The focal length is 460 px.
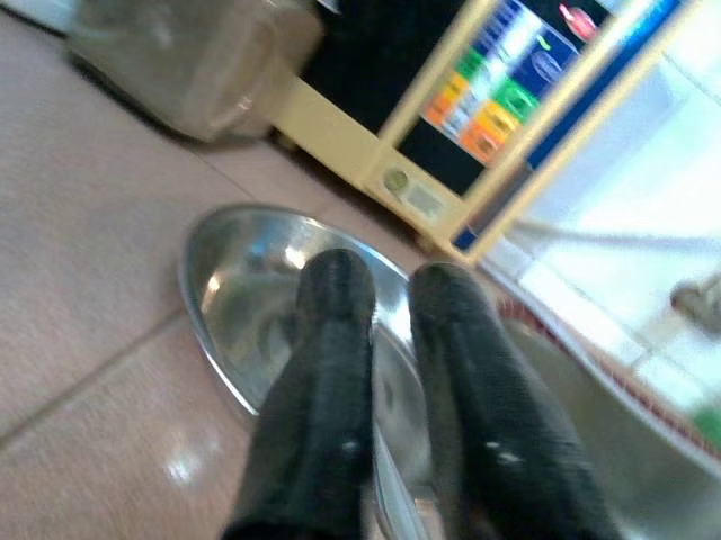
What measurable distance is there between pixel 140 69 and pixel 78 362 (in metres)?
0.197

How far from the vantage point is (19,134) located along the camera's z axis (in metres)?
0.204

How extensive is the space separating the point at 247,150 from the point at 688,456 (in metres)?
0.541

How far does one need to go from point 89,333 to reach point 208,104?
0.170 meters

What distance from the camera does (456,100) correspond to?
0.333 m

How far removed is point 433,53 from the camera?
1.063 ft

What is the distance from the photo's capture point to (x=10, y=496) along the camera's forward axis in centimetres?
10.6

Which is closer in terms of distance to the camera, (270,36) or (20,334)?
(20,334)

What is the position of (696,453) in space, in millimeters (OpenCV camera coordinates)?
(358, 199, 483)

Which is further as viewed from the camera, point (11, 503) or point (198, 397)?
point (198, 397)

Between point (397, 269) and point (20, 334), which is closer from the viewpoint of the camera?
point (20, 334)

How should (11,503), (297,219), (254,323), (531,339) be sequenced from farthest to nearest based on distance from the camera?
(531,339), (297,219), (254,323), (11,503)

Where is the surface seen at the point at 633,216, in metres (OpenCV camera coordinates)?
(0.299, -0.059, 0.498)

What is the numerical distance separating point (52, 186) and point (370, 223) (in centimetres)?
23.8

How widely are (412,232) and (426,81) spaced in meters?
0.131

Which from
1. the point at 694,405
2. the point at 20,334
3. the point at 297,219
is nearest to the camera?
the point at 20,334

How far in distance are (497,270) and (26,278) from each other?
47.5 cm

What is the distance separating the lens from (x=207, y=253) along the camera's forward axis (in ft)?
0.647

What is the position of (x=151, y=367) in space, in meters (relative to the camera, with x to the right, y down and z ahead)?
(-0.073, 0.034, 0.154)

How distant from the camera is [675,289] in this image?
0.519m

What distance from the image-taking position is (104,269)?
174mm

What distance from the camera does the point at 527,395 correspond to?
63 millimetres

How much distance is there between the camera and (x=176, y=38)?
9.89 inches
